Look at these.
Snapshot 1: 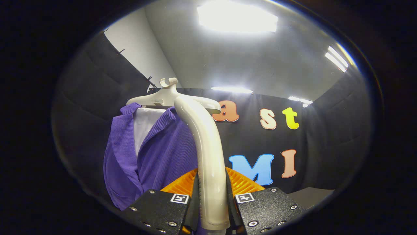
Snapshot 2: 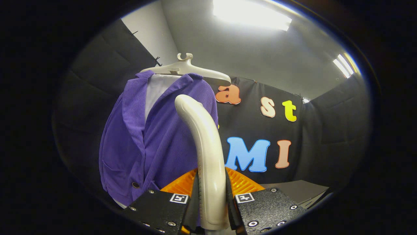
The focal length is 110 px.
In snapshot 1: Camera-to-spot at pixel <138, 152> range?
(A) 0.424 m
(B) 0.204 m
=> B
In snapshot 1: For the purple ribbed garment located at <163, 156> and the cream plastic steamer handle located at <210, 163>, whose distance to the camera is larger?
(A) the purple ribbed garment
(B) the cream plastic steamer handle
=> A
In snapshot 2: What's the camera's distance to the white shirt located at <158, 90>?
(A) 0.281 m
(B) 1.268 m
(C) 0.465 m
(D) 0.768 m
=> A
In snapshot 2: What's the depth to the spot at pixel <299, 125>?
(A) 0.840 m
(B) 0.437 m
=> A
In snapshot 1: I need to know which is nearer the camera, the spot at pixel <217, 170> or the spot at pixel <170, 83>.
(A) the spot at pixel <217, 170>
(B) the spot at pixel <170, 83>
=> A
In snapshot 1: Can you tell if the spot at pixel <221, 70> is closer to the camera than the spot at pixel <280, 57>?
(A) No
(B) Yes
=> A
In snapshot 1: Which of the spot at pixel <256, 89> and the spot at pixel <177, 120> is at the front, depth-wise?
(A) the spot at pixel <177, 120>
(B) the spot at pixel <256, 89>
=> A
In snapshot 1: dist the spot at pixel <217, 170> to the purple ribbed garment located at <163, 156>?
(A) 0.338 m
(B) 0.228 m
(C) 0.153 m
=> C
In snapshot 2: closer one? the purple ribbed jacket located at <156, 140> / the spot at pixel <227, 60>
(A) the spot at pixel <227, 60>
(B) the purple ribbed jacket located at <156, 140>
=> B
